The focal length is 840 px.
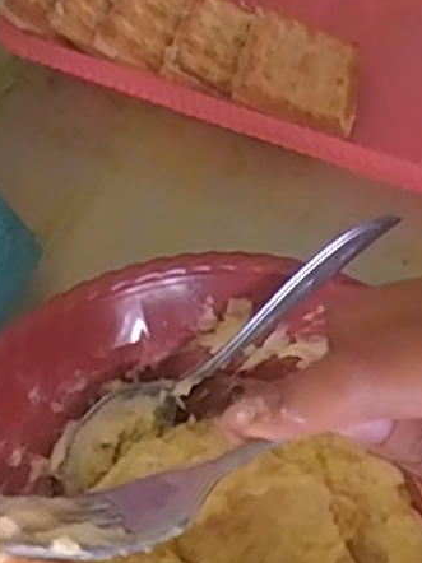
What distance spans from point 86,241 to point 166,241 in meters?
0.04

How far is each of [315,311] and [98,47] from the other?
0.697 ft

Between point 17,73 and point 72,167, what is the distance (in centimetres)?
8.2

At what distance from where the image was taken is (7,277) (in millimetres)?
383

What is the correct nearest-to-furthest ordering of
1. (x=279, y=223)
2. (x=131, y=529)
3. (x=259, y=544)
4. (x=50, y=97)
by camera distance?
(x=131, y=529) → (x=259, y=544) → (x=279, y=223) → (x=50, y=97)

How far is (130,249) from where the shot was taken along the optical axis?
43.8 centimetres

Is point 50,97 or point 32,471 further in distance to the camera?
point 50,97

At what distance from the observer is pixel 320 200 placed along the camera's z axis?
429 mm

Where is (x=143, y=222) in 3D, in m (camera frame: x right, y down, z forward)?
(-0.036, -0.032, 0.447)

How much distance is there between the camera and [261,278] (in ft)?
1.09

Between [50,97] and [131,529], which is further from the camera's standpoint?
[50,97]

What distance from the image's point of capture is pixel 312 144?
1.340ft

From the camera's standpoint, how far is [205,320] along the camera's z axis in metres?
0.34

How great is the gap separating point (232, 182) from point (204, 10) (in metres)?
0.10

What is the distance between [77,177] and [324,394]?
0.963 ft

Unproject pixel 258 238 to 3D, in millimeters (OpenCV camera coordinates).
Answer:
(24, -22, 433)

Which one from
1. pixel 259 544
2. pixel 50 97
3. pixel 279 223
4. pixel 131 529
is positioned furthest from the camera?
pixel 50 97

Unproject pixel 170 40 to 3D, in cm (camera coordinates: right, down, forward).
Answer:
(-2.2, -13.3, 45.9)

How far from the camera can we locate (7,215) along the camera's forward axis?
0.38 metres

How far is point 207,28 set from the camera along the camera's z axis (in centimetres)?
45.4

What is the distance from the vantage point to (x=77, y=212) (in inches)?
17.70

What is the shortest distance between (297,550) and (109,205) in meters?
0.21

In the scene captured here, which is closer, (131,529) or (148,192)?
(131,529)
